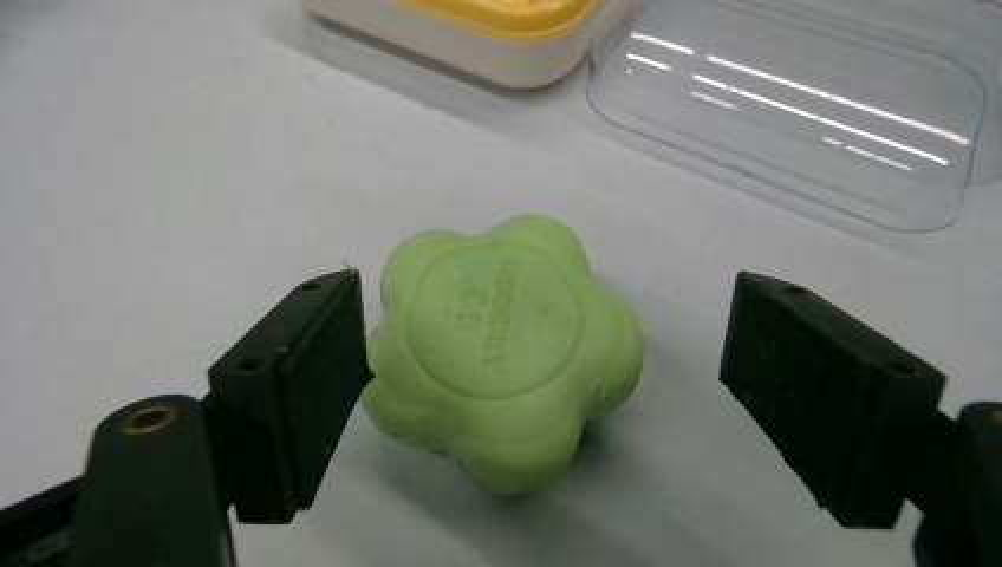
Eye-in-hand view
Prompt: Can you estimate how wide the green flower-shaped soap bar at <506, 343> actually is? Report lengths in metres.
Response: 0.061 m, roughly.

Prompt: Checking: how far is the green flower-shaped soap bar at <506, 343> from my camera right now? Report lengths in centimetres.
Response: Roughly 10.7 cm from the viewpoint.

